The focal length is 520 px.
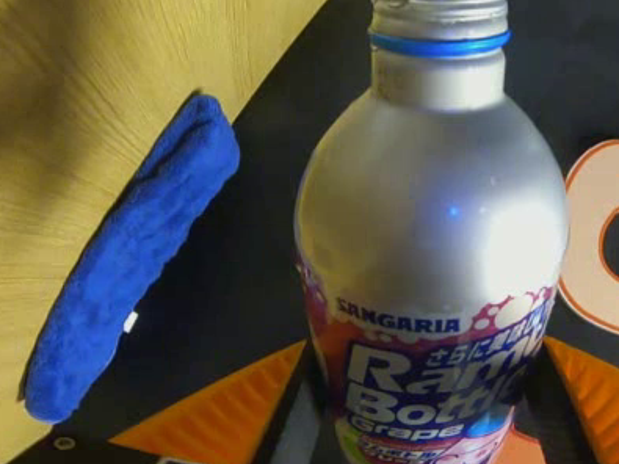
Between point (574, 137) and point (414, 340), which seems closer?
point (414, 340)

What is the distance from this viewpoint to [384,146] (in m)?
0.09

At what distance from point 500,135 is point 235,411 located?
93 mm

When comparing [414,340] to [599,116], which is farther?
[599,116]

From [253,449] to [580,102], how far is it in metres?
0.55

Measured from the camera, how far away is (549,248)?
95 millimetres

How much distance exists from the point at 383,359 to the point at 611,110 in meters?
0.53

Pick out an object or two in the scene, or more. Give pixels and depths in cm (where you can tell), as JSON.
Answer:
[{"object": "bottle", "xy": [431, 206], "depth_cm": 8.9}, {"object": "blue cloth", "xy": [130, 253]}]

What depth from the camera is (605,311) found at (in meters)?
0.49

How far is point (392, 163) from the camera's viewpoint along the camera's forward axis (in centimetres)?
9.1

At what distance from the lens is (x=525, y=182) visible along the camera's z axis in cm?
9.0

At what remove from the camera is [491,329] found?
0.328 feet

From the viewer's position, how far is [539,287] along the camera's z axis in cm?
9.8

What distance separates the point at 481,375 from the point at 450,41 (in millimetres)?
83

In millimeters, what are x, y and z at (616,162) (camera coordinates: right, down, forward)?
(336, -80, 491)

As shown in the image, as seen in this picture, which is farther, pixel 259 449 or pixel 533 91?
pixel 533 91

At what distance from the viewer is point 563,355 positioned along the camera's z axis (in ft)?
0.41

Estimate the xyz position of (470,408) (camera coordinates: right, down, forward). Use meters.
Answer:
(0.038, 0.052, 0.119)
